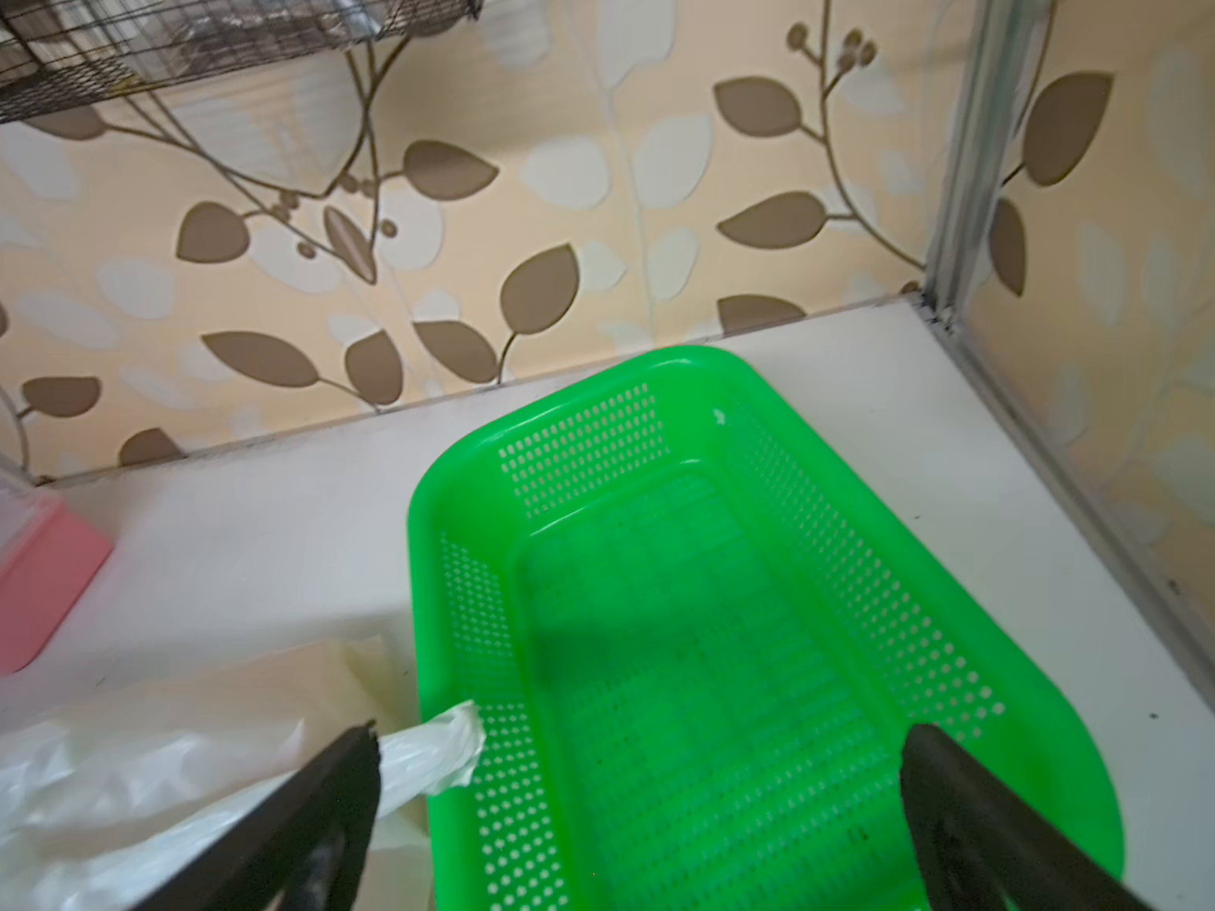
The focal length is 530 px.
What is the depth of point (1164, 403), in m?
0.315
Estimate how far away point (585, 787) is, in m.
0.323
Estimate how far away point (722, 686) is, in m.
0.343
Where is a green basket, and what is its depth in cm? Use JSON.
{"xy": [697, 625], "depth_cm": 37.3}
